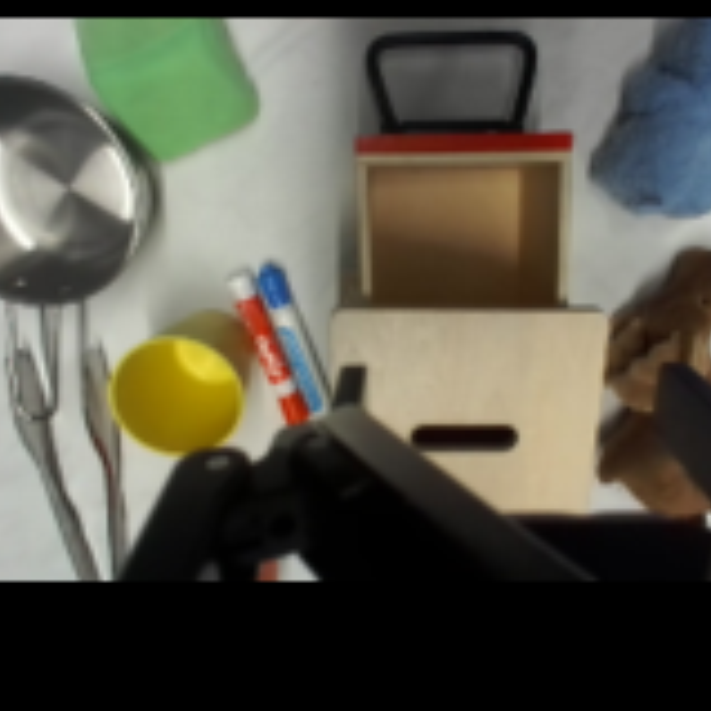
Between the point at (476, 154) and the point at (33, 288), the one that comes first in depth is the point at (476, 154).
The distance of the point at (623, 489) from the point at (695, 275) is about 20.2 centimeters.
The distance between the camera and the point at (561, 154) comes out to 27.7 centimeters.
